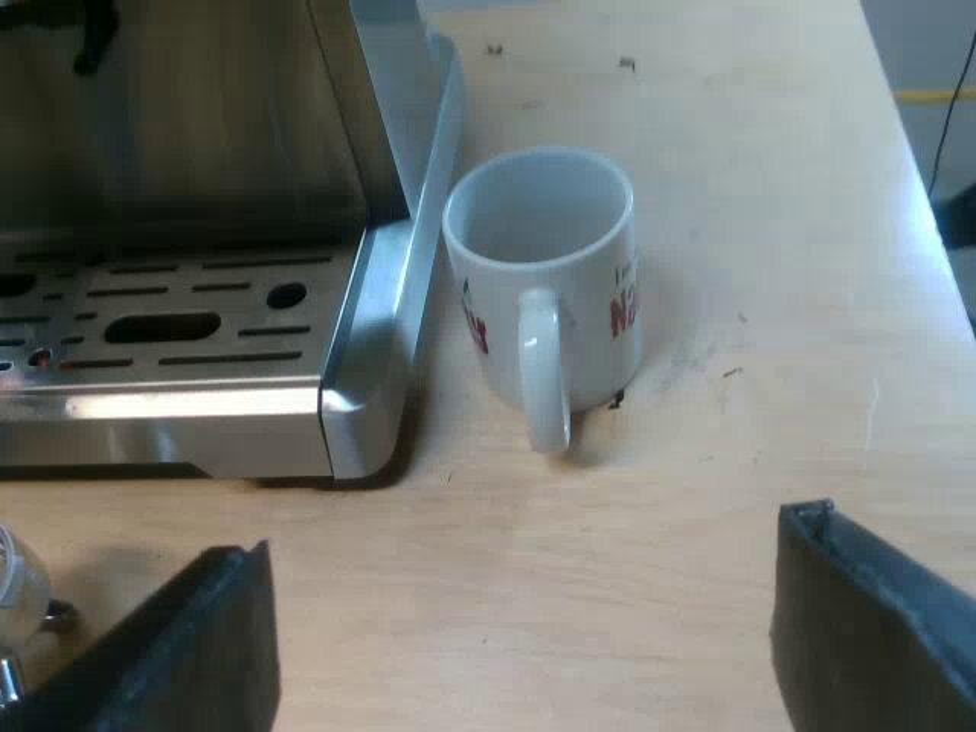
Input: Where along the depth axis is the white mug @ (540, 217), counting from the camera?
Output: About 43.9 centimeters.
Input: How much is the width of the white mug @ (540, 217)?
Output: About 7.5 centimeters.
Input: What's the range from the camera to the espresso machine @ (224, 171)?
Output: About 46.1 centimeters.
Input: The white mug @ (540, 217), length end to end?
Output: About 13.8 centimeters.
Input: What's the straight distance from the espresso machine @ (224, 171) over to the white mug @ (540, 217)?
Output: About 15.8 centimeters.
